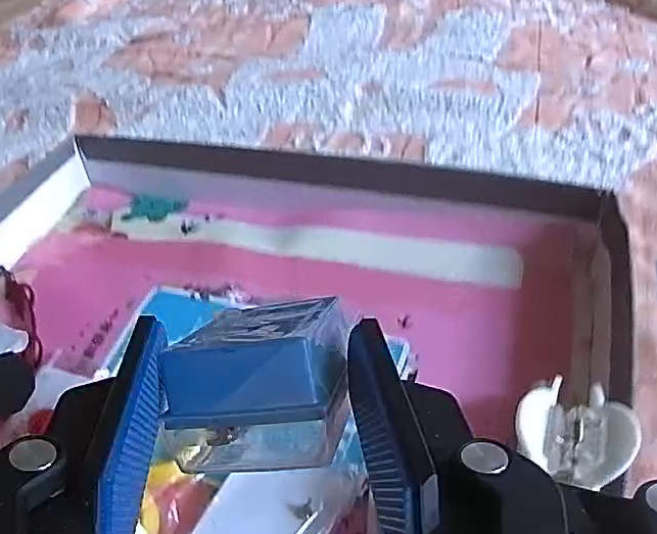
Of the point at x=611, y=255 and the blue insert at x=264, y=395, which one is farther from the camera?

The point at x=611, y=255

Of the point at x=643, y=419 and the point at x=389, y=301, which one is farther from the camera?

The point at x=389, y=301

Of the point at x=413, y=437 and the point at x=521, y=25, which one is farther from the camera?

The point at x=521, y=25

Of the point at x=487, y=260 and the point at x=256, y=54, which one is farther from the camera?

The point at x=256, y=54

How far apart are the point at x=643, y=419 and the blue insert at x=264, y=395 in real space, point to point?

16.7 centimeters

Work out how far the point at x=413, y=437 is from the point at x=256, y=54.

45.5 centimeters

